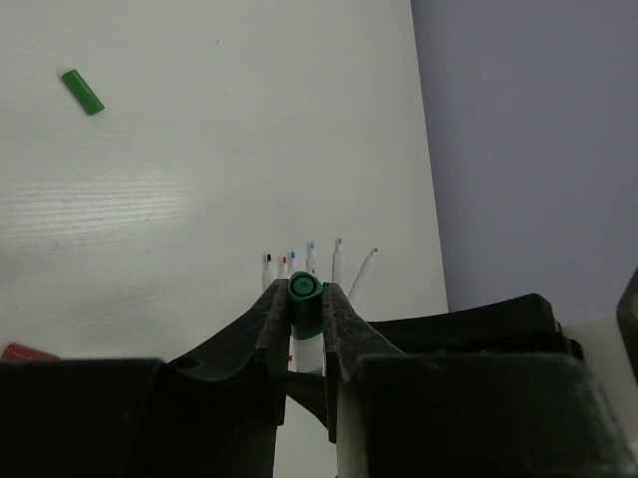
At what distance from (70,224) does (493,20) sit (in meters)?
0.717

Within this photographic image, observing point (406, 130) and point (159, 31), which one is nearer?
point (159, 31)

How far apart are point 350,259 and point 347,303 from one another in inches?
15.97

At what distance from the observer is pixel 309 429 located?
17.48 inches

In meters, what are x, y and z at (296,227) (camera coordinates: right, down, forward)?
(-0.029, -0.019, 0.445)

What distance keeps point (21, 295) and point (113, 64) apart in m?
0.183

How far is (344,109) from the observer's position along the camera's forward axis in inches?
20.79

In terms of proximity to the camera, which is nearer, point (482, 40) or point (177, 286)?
point (177, 286)

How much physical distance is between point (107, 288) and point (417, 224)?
1.657ft

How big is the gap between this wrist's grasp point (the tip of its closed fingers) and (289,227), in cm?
29.1

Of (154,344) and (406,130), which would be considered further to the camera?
(406,130)

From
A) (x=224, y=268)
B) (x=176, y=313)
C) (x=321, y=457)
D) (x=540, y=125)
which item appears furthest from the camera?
(x=540, y=125)

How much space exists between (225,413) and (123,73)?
1.086 feet

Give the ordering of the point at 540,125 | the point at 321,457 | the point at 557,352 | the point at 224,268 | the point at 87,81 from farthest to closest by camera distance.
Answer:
the point at 540,125, the point at 321,457, the point at 224,268, the point at 87,81, the point at 557,352

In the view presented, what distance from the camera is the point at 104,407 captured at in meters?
0.031

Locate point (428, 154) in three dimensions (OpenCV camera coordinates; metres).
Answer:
(0.197, -0.166, 0.721)

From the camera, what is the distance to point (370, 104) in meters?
0.578

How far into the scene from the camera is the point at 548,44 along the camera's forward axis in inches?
24.37

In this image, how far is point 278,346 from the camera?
101 millimetres

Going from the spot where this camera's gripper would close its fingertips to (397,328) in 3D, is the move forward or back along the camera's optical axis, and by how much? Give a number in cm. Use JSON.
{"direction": "forward", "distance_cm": 4.2}

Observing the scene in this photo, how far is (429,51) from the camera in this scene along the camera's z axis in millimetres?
740

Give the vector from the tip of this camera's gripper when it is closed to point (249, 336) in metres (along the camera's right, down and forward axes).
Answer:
(-0.011, 0.005, -0.059)

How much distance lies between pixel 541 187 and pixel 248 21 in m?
0.534

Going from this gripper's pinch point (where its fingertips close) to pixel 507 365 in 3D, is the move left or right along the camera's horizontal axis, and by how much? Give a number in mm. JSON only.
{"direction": "right", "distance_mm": 22}

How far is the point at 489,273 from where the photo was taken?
73.5cm

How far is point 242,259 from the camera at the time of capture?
38.4cm

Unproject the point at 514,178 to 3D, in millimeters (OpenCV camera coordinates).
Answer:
(339, -116, 681)
